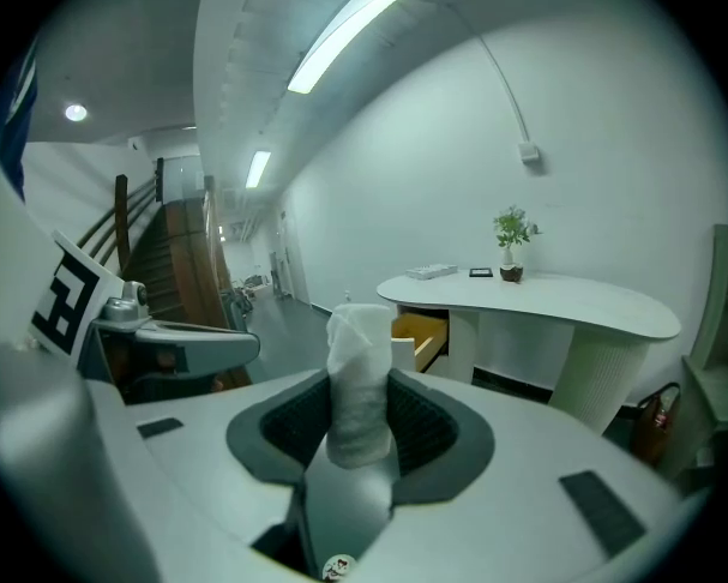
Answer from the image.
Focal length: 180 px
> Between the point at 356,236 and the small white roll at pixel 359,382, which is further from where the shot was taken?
the point at 356,236
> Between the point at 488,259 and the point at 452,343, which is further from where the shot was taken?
the point at 488,259
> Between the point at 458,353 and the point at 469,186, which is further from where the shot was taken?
the point at 469,186
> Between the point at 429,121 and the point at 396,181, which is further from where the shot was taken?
the point at 396,181
